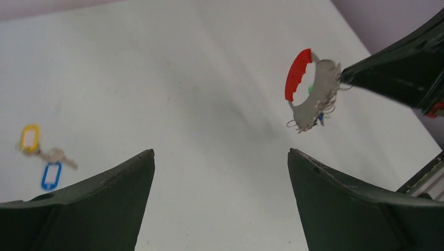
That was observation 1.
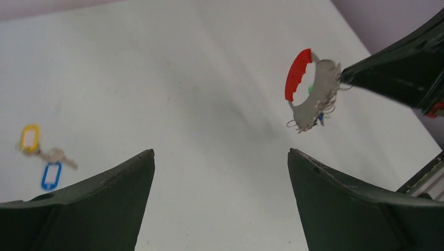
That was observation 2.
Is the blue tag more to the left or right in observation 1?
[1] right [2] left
2

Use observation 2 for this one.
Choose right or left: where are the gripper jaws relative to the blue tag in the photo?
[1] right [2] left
1

